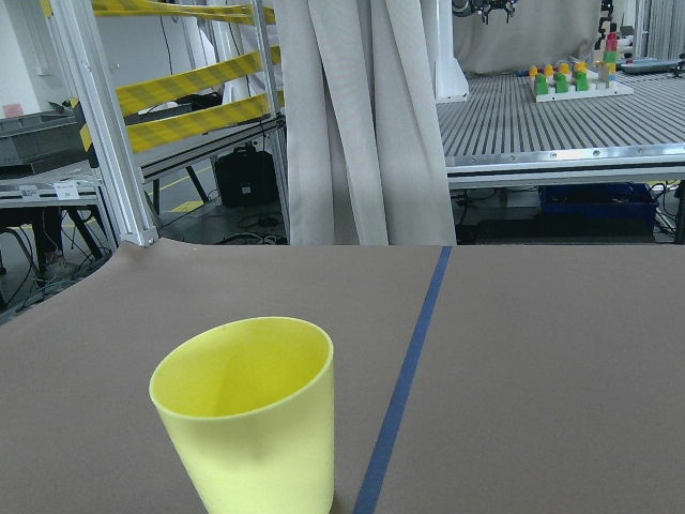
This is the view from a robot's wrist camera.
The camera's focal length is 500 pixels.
Compared with point 420,394, point 350,332 is farther from the lens by 0.079 metres.
A straight line from point 683,102 to point 420,394 would be 1.473 metres long.
Comparing how far point 645,332 and point 683,102 are from the camera, the nearer is point 645,332.
From the viewpoint of this photo, point 229,125 is 2.021 metres away.
The depth of point 253,361 is 0.249 metres.
The distance of point 229,125 from point 253,361 is about 1.915 metres.
